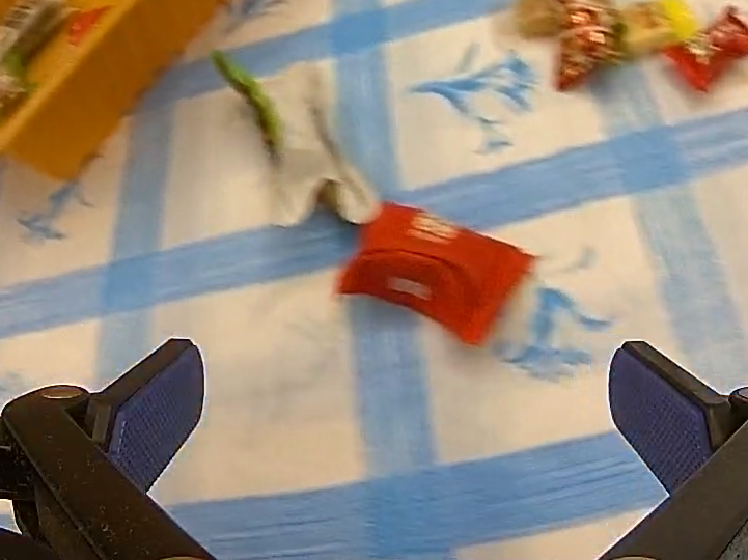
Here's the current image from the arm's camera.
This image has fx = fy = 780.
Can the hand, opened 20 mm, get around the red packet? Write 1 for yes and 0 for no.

0

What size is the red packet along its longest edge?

about 61 mm

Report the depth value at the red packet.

about 267 mm

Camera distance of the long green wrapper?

about 319 mm

